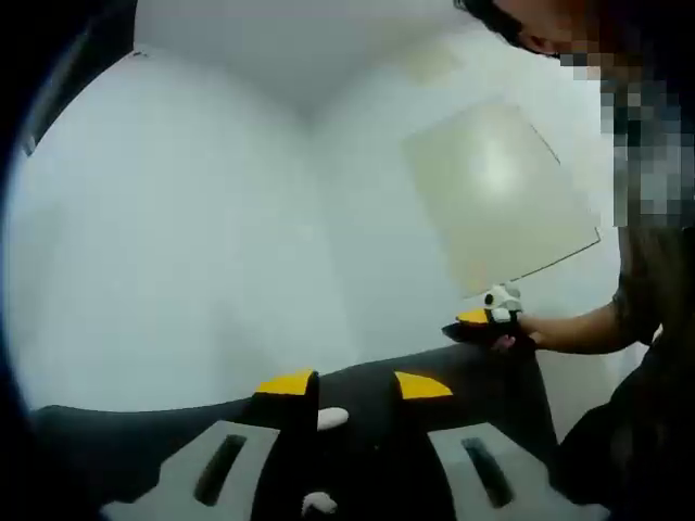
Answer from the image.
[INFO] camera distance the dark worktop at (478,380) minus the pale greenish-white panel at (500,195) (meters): -0.392
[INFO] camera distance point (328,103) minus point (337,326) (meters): 0.298
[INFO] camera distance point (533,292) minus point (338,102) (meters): -0.623
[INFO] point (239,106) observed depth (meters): 0.900
